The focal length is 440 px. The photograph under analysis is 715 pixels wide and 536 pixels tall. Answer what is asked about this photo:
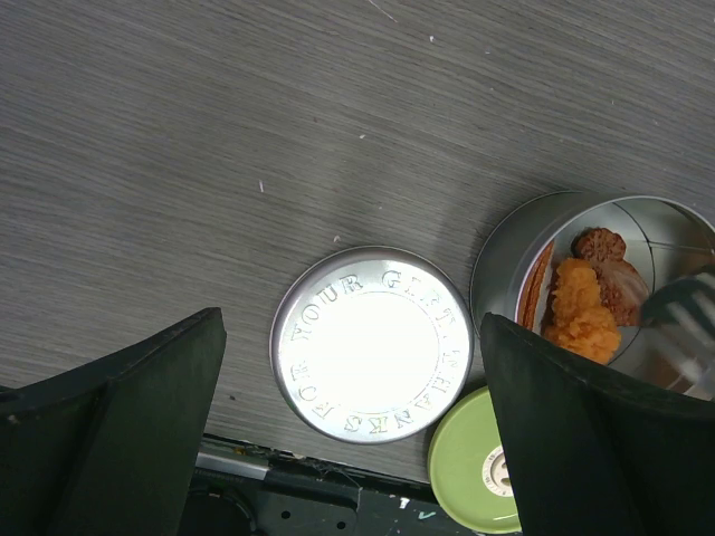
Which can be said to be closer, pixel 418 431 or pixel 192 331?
pixel 192 331

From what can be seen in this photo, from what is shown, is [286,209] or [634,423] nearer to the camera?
[634,423]

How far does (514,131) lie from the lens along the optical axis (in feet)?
0.916

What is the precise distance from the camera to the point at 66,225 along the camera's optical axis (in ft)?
0.829

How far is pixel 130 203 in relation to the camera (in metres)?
0.255

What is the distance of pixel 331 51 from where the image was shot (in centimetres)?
25.6

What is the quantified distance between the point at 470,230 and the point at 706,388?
17.2 centimetres

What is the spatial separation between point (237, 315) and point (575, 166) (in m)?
0.242

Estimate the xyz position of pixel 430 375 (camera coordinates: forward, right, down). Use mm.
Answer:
(287, 48, 69)

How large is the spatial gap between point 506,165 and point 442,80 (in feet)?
0.221

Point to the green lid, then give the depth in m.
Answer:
(480, 475), 0.308 m

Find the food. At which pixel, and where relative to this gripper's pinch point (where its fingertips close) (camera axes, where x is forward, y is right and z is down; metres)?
(581, 313), offset (0.124, 0.143, 0.010)

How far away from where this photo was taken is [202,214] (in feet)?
0.860

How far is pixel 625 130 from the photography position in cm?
28.9

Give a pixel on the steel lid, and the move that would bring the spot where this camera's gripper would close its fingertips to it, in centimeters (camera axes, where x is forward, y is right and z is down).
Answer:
(372,344), offset (12.8, 1.2, 3.0)

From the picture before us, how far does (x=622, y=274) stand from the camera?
11.38 inches

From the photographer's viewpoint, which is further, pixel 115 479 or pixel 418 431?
pixel 418 431

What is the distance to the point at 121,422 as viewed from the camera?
0.083 metres

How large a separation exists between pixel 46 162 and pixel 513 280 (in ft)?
0.895

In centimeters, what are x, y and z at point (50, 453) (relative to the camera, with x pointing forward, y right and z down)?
(6.4, -4.5, 2.7)
